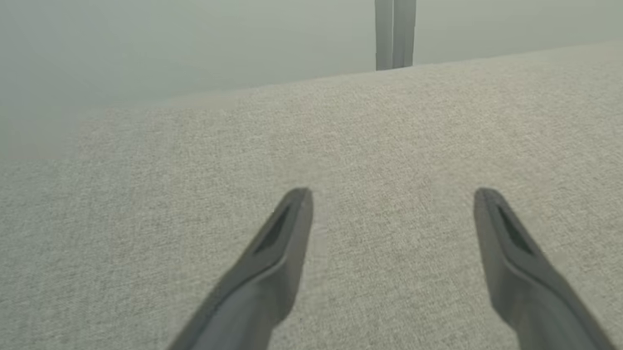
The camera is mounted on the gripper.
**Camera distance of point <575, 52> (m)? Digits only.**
0.418

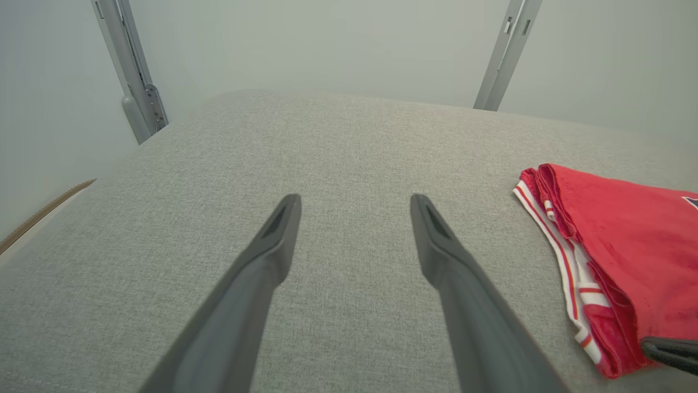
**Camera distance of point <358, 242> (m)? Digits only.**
0.226

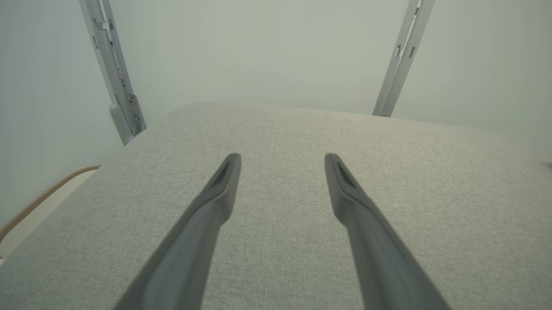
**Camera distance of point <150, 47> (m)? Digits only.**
0.742

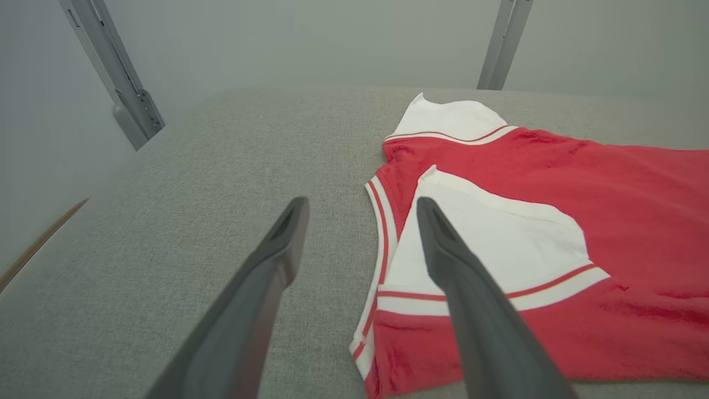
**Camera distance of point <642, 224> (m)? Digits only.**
0.220

